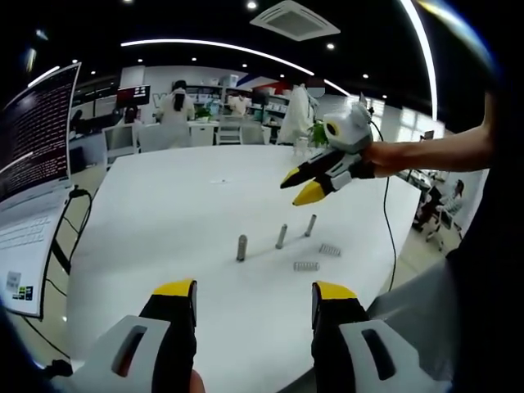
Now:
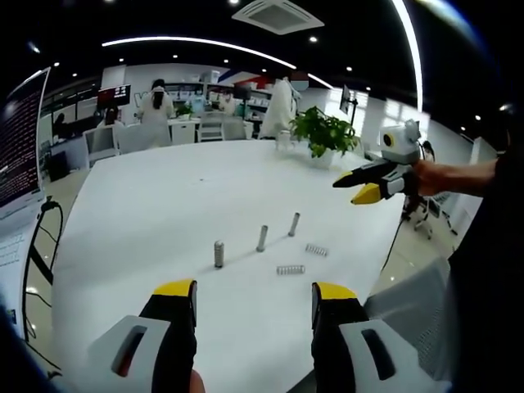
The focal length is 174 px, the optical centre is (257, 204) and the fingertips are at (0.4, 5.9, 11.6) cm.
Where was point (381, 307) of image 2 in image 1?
[385, 308]
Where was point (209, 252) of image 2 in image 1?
[230, 247]
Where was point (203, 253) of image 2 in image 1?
[223, 248]
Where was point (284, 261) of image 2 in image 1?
[301, 258]
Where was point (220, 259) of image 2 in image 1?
[243, 252]
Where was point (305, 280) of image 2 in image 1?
[316, 277]
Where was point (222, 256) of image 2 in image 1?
[244, 250]
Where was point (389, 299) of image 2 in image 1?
[394, 298]
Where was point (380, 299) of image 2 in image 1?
[385, 300]
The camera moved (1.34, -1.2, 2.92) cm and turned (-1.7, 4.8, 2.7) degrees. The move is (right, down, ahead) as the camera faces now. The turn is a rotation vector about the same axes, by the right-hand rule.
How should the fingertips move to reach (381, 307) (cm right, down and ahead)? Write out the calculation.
Same point in image 1: (385, 308)
Lens distortion: too large to triangulate
Depth ~ 20.5 cm
Right of the camera ~ 21.6 cm
Down from the camera ~ 17.9 cm
From the fingertips = (right, down, depth) - fingertips = (21.6, 17.9, 20.5) - (0.4, 5.9, 11.6) = (21.2, 12.0, 8.9) cm
Would closing now pinch that exact spot? no
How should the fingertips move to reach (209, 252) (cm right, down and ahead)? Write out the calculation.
Same point in image 1: (230, 247)
Lens distortion: small
With the camera's turn undone = (230, 247) rotated by (1.7, -4.8, -2.7) degrees = (217, 244)
Shift in x = 217 - 209 = 8 px, too small to triangulate
Depth ~ 31.4 cm
Right of the camera ~ -9.2 cm
Down from the camera ~ 9.1 cm
From the fingertips = (right, down, depth) - fingertips = (-9.2, 9.1, 31.4) - (0.4, 5.9, 11.6) = (-9.6, 3.2, 19.8) cm
Would closing now pinch that exact spot? no
